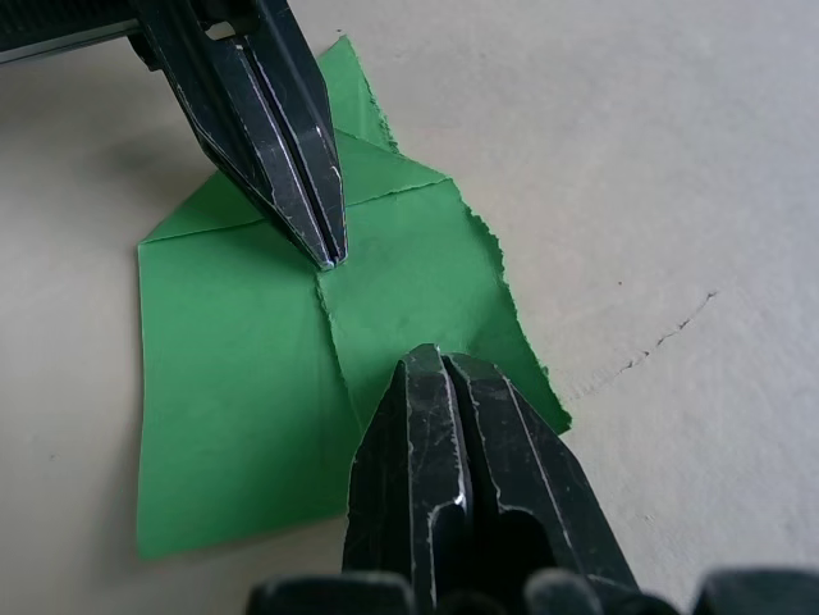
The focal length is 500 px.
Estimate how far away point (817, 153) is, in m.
0.134
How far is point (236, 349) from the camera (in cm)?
10.9
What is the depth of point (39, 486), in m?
0.095
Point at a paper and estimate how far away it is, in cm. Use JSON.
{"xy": [271, 355], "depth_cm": 10.8}
